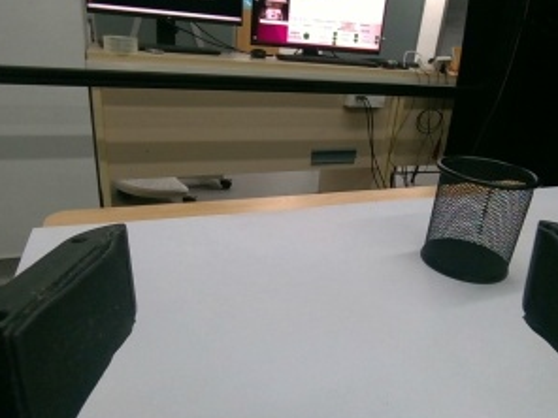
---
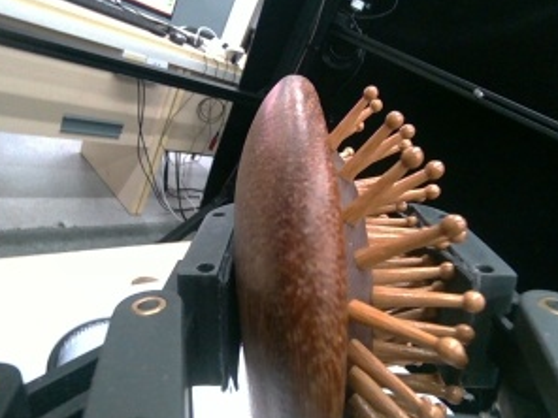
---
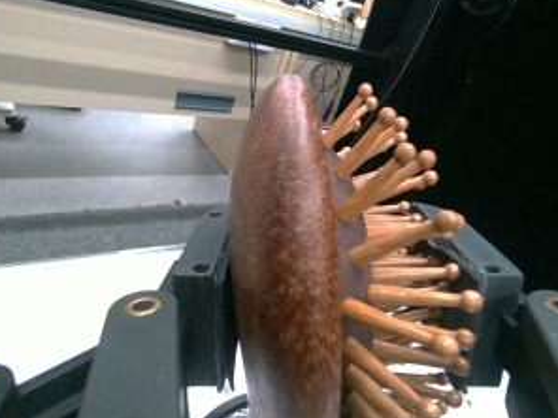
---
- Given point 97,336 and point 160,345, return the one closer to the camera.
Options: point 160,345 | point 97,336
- point 160,345
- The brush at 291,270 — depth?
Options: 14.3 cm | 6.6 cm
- 6.6 cm
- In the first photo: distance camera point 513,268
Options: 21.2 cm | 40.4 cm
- 40.4 cm
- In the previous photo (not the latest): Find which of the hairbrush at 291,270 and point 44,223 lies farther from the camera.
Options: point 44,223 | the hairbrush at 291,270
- point 44,223
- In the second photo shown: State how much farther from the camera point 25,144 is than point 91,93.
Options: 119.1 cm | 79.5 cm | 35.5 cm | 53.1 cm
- 53.1 cm
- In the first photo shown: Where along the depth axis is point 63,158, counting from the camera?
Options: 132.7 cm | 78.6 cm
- 132.7 cm
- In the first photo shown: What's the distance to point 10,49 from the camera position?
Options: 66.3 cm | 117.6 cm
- 117.6 cm
